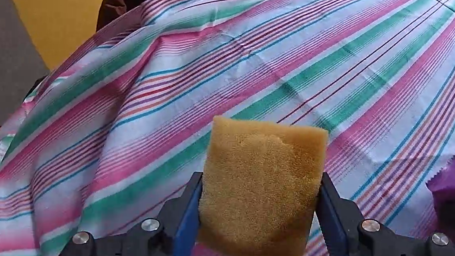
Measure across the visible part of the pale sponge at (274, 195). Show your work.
True size ~ 5.0 cm
Opposite edges: (202, 181), (315, 204)
Size in the image = sqrt((315 - 202)**2 + (204 - 181)**2) = 115 px
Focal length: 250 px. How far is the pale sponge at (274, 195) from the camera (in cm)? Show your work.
Depth = focal length * true size / size in the image = 250 * 5.0 / 115 = 10.9 cm
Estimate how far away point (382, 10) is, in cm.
27.3
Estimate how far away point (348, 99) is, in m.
0.196
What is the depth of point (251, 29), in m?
0.252
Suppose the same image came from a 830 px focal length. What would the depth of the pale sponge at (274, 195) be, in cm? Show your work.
Depth = focal length * true size / size in the image = 830 * 5.0 / 115 = 36.1 cm
